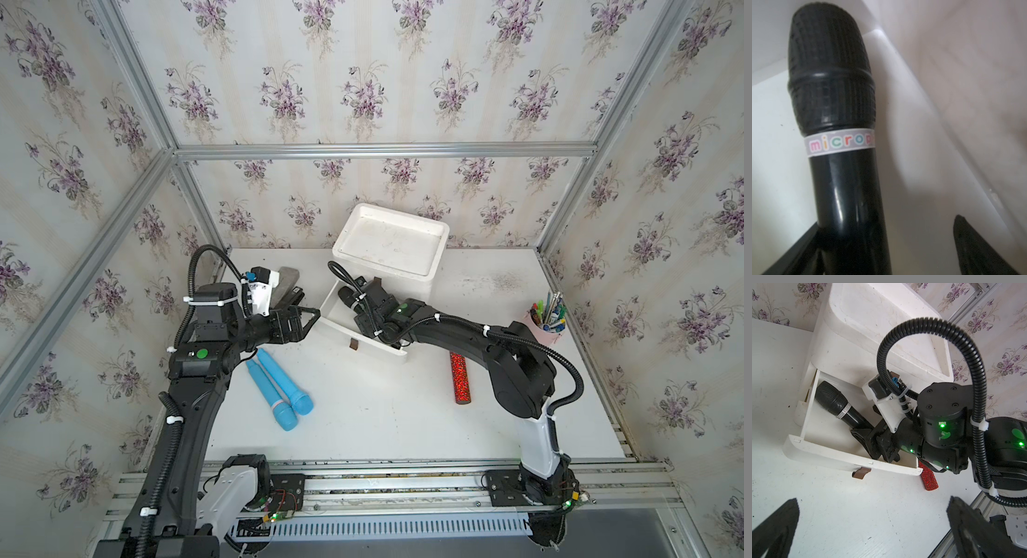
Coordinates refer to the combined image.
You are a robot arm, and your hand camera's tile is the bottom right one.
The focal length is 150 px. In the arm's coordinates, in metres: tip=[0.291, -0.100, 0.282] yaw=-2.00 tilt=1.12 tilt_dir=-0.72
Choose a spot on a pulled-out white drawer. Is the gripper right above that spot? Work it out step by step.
Pulled-out white drawer: at (838, 459)
Spot straight below the gripper: (800, 519)
Error right in the image ≈ 0.007 m
Error up in the image ≈ 0.060 m
Image right, in the arm's axes = (cos(yaw), sin(yaw)) = (cos(-2.00), sin(-2.00)) = (-0.416, -0.909)
Image up, in the arm's axes = (-sin(yaw), cos(yaw)) = (0.909, -0.416)
Move = error right × image right + error up × image up = 0.007 × (-0.416, -0.909) + 0.060 × (0.909, -0.416) = (0.052, -0.031) m
New position = tip + move = (0.291, -0.100) + (0.052, -0.031) = (0.343, -0.131) m
Length of the move = √(0.052² + (-0.031)²) = 0.061 m
Lined up (within 0.02 m)? 0.061 ≥ 0.02, so no
